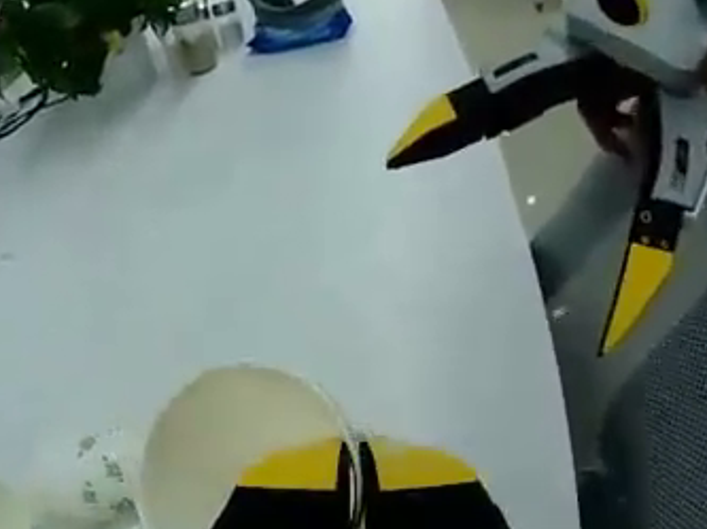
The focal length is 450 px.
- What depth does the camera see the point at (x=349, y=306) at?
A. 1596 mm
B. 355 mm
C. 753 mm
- B. 355 mm
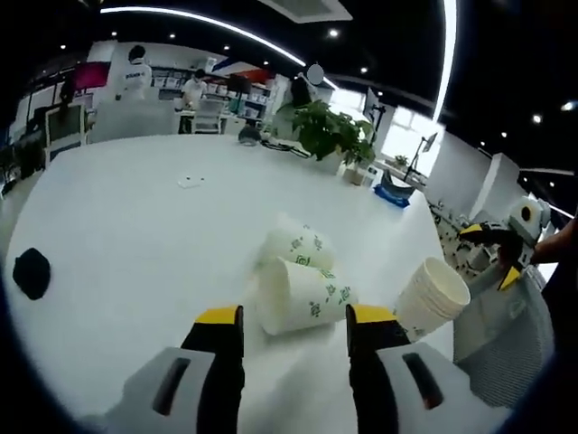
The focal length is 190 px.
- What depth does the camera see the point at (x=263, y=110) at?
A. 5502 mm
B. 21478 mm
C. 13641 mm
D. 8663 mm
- A. 5502 mm
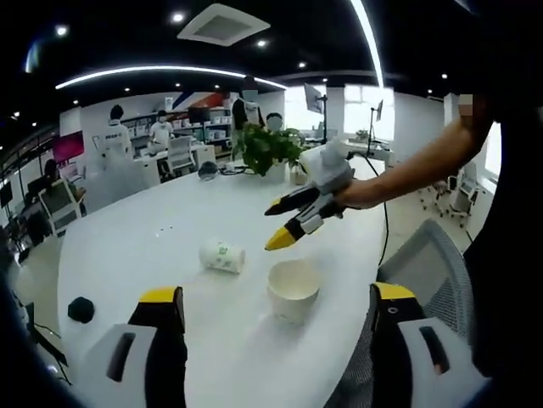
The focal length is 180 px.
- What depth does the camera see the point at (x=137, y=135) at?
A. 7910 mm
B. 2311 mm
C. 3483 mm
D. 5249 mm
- C. 3483 mm
